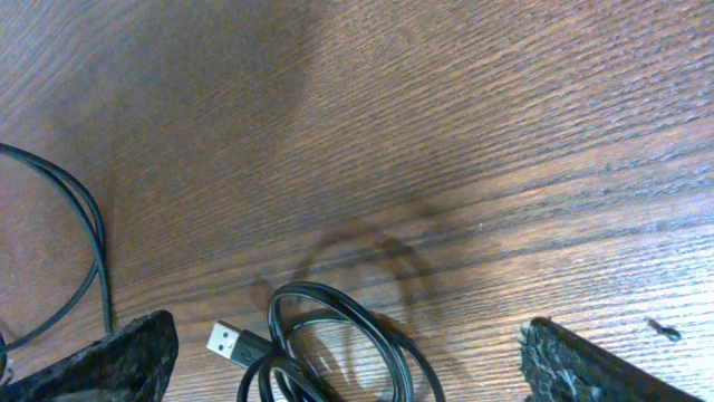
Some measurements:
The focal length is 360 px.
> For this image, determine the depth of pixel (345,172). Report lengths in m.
0.143 m.
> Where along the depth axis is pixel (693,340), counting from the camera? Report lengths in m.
0.105 m.
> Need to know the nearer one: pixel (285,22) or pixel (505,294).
Pixel (505,294).
